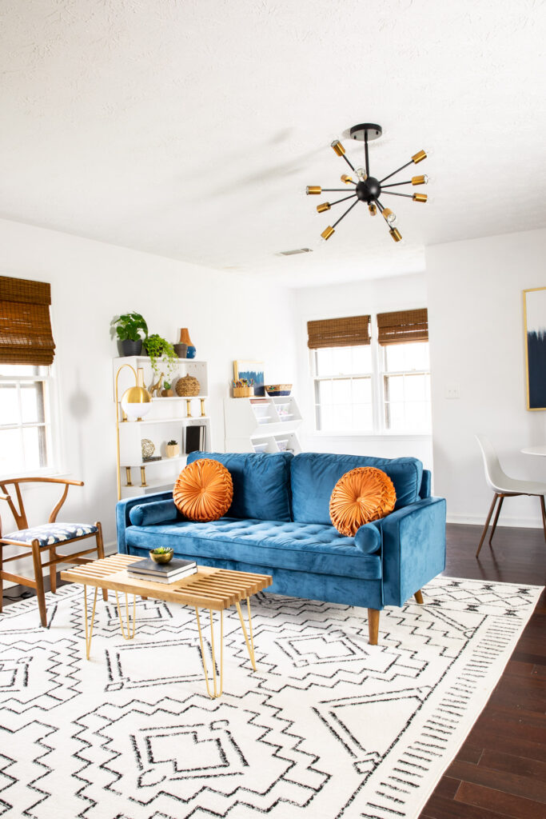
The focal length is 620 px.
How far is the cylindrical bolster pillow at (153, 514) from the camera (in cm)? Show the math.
Endpoints: (129, 517), (177, 509)
Real size ~ 31.6 cm
Size in pixels = sqrt((177 - 129)**2 + (517 - 509)**2) = 49 px
Distance = focal length * real size / size in pixels = 620 * 31.6 / 49 = 399.8 cm
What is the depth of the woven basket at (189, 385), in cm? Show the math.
Endpoints: (174, 385), (200, 385)
Real size ~ 23.9 cm
Size in pixels = 200 - 174 = 26 px
Distance = focal length * real size / size in pixels = 620 * 23.9 / 26 = 569.9 cm
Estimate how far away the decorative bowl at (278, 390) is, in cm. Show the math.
Endpoints: (264, 391), (291, 390)
Real size ~ 32.1 cm
Size in pixels = sqrt((291 - 264)**2 + (391 - 390)**2) = 27 px
Distance = focal length * real size / size in pixels = 620 * 32.1 / 27 = 737.1 cm
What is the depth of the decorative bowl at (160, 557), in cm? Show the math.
Endpoints: (149, 555), (173, 555)
Real size ~ 11.7 cm
Size in pixels = 173 - 149 = 24 px
Distance = focal length * real size / size in pixels = 620 * 11.7 / 24 = 302.2 cm
